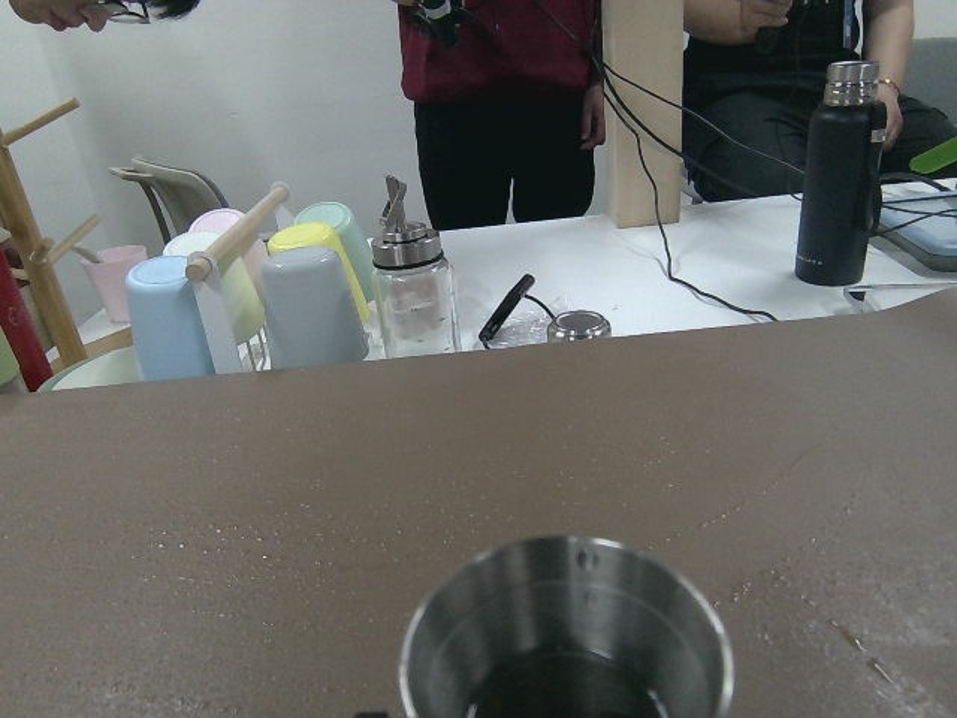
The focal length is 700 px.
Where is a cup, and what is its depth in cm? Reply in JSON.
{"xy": [570, 627], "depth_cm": 12.8}
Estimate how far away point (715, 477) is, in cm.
31.8
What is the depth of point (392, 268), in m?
0.494
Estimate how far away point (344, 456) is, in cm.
36.4
